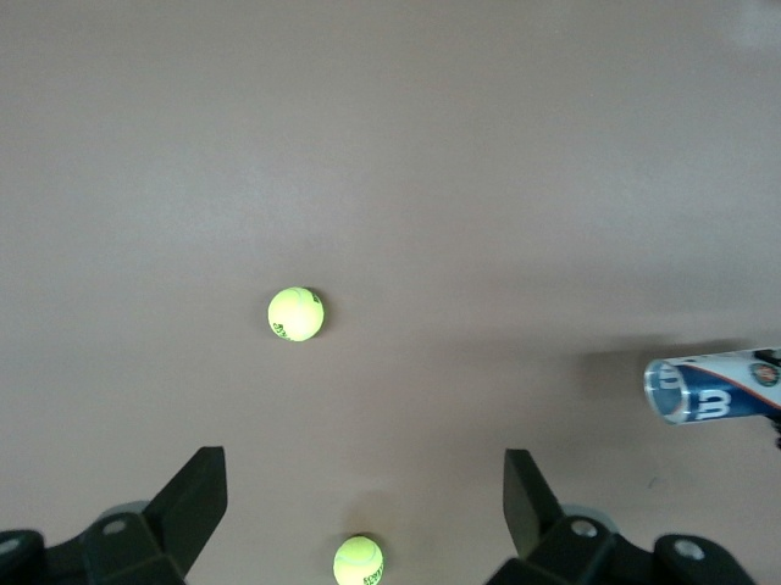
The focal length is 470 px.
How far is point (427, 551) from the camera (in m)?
0.677
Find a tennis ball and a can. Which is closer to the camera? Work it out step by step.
Tennis ball: pixel (297, 313), depth ≈ 58.4 cm
Can: pixel (696, 389), depth ≈ 50.8 cm
Compare the depths: 50.8 < 58.4
Closer: can
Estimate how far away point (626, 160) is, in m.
0.601
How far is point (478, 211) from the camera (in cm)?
61.1
